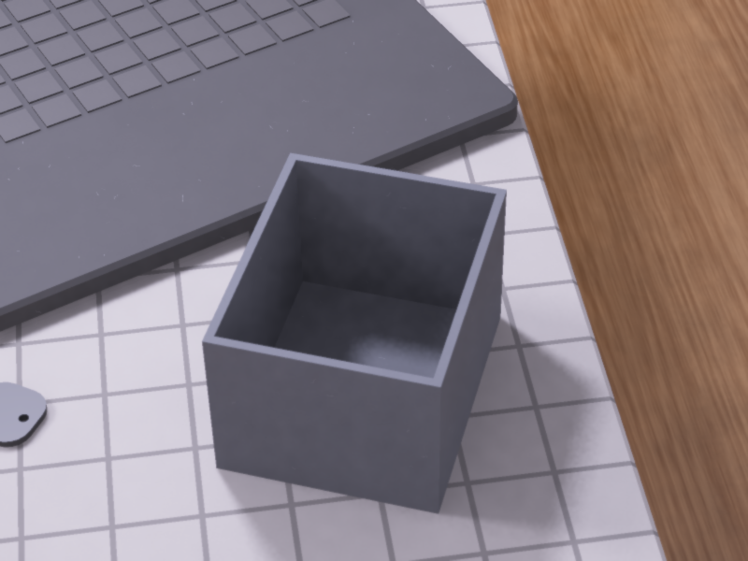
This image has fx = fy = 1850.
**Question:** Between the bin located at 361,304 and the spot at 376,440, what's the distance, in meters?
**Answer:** 0.100 metres or so.

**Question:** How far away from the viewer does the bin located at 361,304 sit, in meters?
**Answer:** Its depth is about 0.720 metres.

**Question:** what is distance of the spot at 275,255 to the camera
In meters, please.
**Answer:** The camera is 0.681 metres from the spot at 275,255.

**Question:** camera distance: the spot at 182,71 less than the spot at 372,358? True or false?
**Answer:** False.

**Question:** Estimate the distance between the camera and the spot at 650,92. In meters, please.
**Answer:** 1.844 metres.

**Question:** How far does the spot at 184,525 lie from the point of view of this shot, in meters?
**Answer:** About 0.647 metres.

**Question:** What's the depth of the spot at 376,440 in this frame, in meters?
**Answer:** It's roughly 0.631 metres from the lens.

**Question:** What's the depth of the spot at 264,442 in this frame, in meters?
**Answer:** Looks like 0.648 metres.

